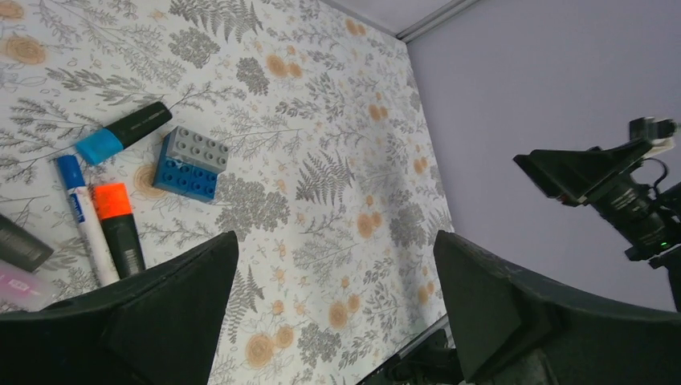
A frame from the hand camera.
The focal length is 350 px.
**Question:** Quick sanity check: is the orange cap closer than 6.5 inches to the end effector tips?
A. Yes
B. No
**Answer:** B

**Question:** Distance, please: fingertips to the white pen.
A. 12.0 inches
B. 6.5 inches
C. 21.9 inches
**Answer:** A

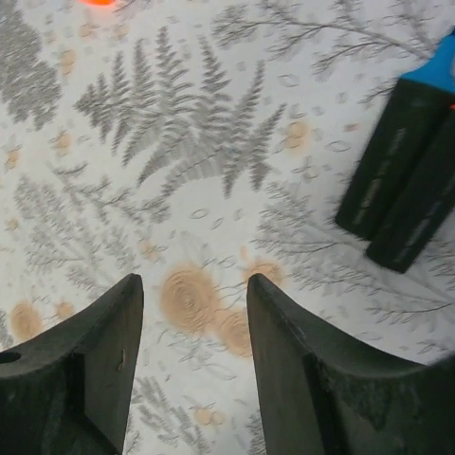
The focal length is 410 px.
**Question:** Quick sanity check: is the black highlighter seen at (425,94) closer than 4 inches to the end effector tips?
A. Yes
B. No
**Answer:** B

